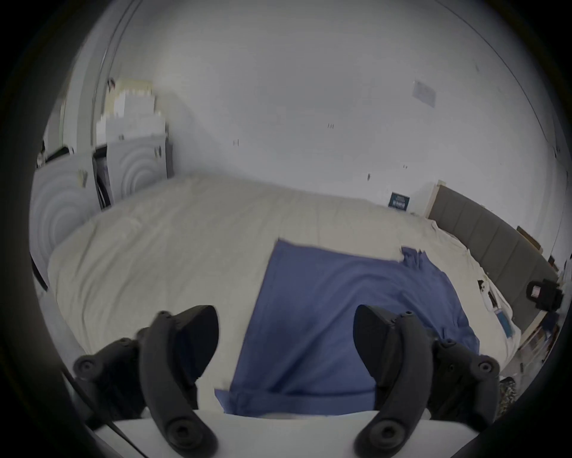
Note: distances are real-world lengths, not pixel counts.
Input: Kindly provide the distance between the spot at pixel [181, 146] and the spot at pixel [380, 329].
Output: 160 cm
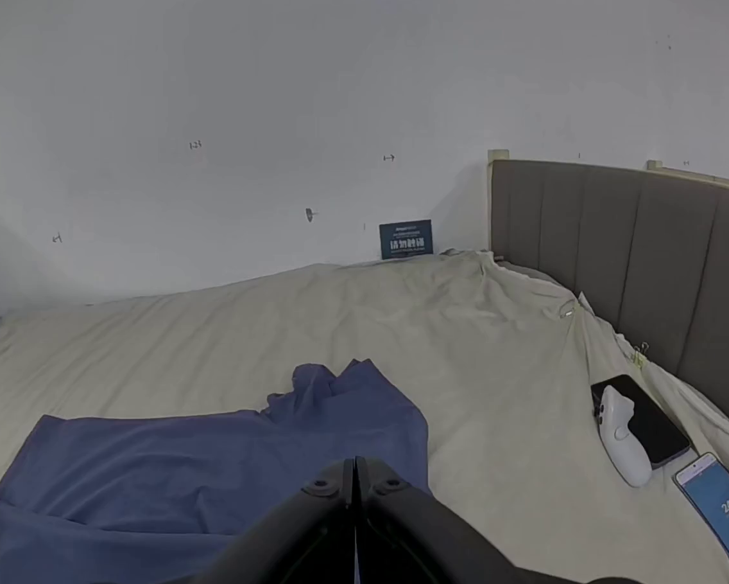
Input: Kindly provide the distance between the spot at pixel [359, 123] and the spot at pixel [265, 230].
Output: 46 cm
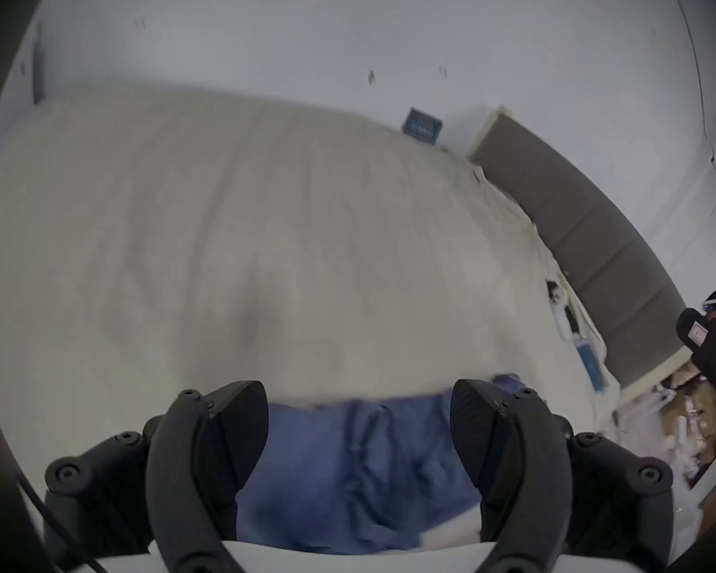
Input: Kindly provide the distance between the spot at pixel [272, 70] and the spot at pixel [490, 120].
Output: 98 cm
